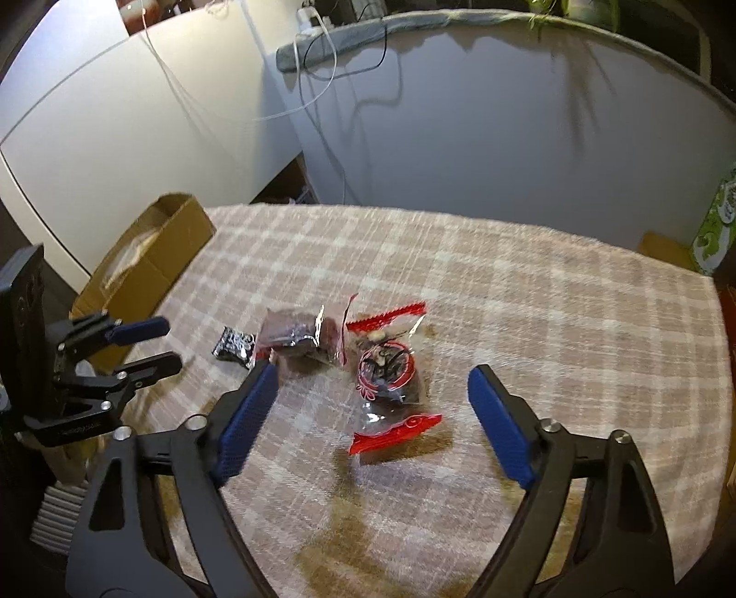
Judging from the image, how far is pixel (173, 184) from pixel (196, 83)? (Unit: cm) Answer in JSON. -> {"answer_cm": 23.0}
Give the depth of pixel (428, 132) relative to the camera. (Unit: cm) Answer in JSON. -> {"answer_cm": 55.6}
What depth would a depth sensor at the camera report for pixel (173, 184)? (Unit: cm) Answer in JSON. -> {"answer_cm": 43.6}
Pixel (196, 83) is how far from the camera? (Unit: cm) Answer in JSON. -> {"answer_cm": 38.8}
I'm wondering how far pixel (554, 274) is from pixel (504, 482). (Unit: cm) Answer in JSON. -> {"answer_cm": 15.1}
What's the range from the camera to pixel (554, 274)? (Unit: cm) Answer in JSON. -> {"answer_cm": 18.3}
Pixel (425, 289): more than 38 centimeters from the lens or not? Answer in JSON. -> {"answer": false}
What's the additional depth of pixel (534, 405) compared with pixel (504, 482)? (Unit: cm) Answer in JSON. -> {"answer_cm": 2.1}
